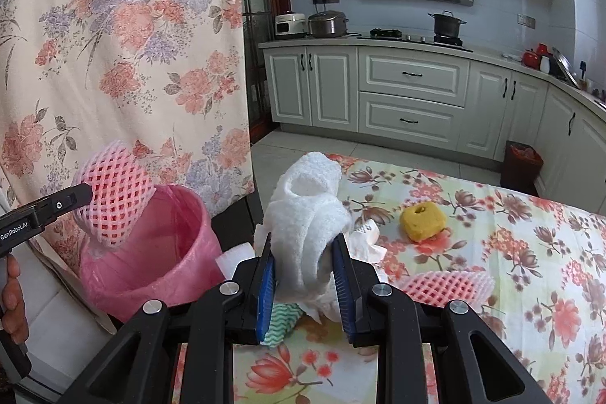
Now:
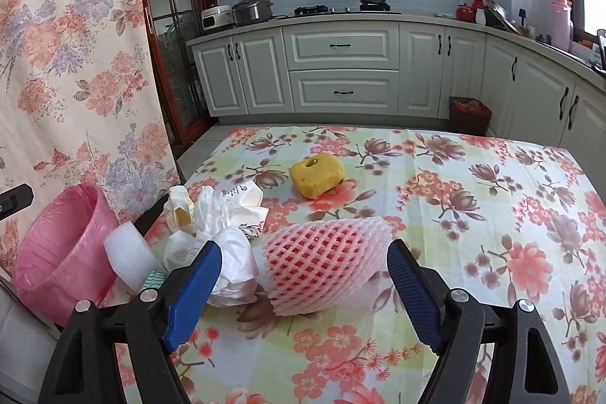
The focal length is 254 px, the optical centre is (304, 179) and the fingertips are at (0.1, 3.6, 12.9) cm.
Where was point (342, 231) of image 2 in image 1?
[464, 282]
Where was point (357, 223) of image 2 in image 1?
[474, 276]
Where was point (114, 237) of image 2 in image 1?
[231, 256]
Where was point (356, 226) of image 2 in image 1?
[473, 278]
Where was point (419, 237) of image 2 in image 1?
[497, 287]
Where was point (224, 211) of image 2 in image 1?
[366, 253]
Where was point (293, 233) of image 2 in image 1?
[429, 280]
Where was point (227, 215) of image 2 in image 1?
[365, 255]
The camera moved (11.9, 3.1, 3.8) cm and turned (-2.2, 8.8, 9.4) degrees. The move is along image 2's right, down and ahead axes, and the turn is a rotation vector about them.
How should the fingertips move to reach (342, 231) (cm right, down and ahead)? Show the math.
Same point in image 1: (464, 282)
Lens distortion: too large to triangulate
Depth: about 20.6 cm
Right of the camera = (x - centre x) * depth / focal length = (342 - 304) * 20.6 / 254 = 3.1 cm
Down from the camera = (y - centre y) * depth / focal length = (231 - 179) * 20.6 / 254 = 4.2 cm
From the fingertips = (right, down, depth) - fingertips = (3.1, 4.2, 20.6) - (0.1, 3.6, 12.9) = (3.0, 0.6, 7.7) cm
Would closing now pinch that exact spot? no
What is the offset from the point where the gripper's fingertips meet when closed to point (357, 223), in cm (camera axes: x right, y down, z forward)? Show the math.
Same point in image 1: (474, 276)
Lens distortion: too large to triangulate
Depth: about 21.0 cm
Right of the camera: about 4.6 cm
Down from the camera: about 3.7 cm
From the fingertips = (right, down, depth) - fingertips = (4.6, 3.7, 21.0) - (0.1, 3.6, 12.9) = (4.5, 0.1, 8.1) cm
Would closing now pinch that exact spot? no
